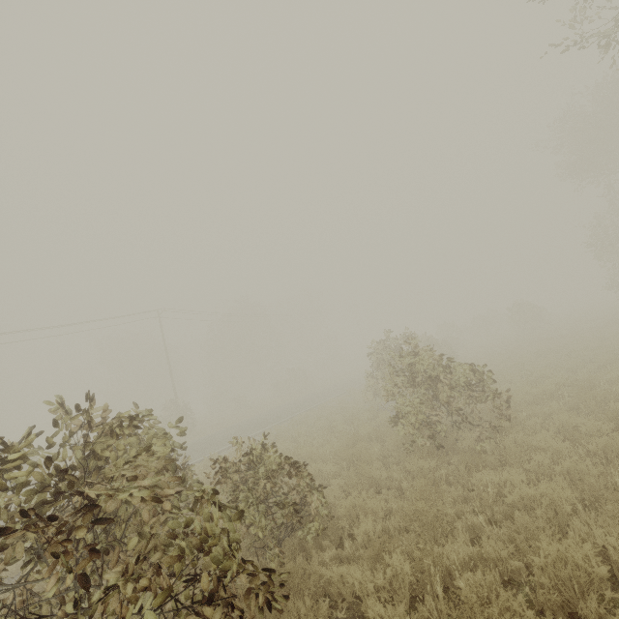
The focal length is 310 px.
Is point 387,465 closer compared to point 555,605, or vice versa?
point 555,605

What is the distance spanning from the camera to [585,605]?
320 centimetres

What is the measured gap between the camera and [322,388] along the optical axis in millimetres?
35000

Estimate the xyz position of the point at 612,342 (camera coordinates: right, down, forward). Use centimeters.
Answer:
(1382, 152, 1410)

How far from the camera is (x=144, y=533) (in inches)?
143

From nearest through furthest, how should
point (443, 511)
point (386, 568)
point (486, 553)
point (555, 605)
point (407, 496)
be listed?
point (555, 605)
point (486, 553)
point (386, 568)
point (443, 511)
point (407, 496)

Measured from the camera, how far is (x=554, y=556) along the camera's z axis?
3.40 m

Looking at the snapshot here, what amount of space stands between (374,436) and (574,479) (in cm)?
590

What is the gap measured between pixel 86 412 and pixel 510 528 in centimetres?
618

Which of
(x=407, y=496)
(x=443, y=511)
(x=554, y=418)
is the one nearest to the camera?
(x=443, y=511)

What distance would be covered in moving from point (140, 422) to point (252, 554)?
375 centimetres

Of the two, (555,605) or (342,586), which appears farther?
(342,586)

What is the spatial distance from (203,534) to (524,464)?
230 inches

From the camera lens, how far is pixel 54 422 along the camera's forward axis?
3.75 meters

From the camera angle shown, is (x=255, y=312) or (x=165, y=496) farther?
(x=255, y=312)

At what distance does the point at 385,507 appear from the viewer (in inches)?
237

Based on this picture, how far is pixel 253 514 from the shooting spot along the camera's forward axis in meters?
4.97

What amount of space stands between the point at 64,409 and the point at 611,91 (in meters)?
34.7

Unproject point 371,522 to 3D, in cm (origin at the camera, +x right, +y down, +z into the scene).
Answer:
(107, 365, 530)

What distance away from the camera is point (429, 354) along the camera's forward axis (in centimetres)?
824
